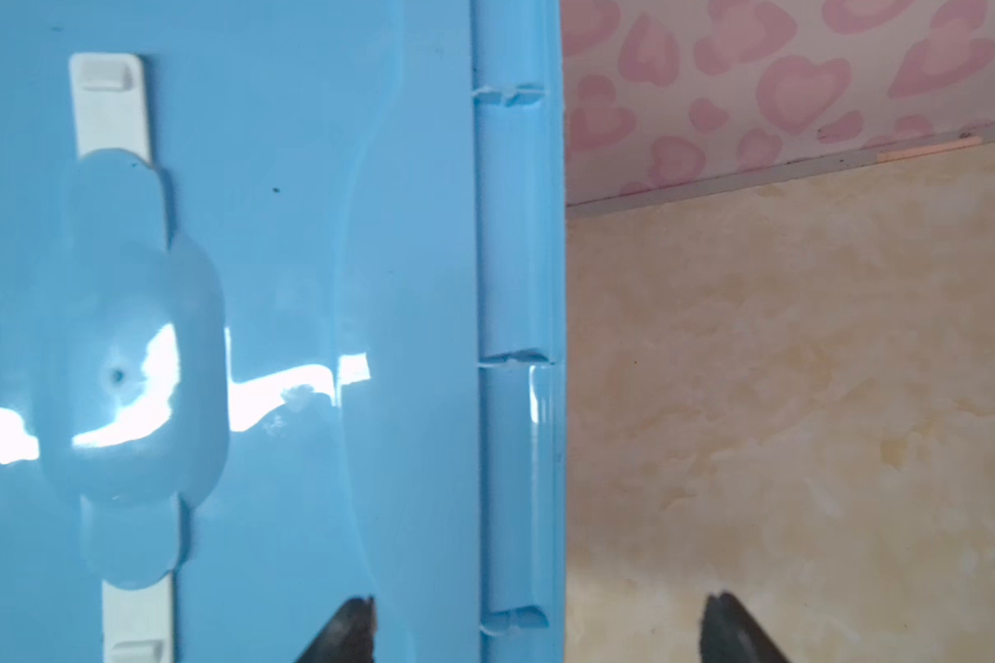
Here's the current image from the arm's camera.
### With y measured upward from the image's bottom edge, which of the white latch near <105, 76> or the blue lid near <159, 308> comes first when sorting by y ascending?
the blue lid

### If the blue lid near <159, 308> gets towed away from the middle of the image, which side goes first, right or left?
left

